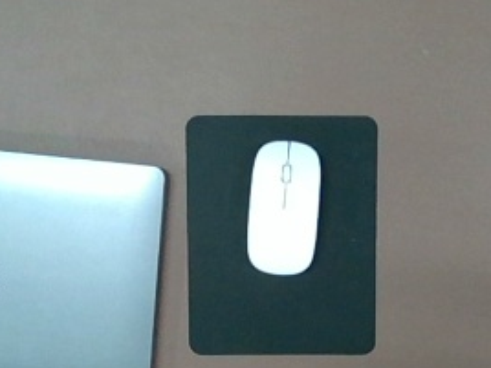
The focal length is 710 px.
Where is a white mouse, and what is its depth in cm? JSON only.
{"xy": [286, 169], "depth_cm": 59.9}
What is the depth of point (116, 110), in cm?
60.9
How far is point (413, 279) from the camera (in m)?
0.632
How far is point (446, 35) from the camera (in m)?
0.612
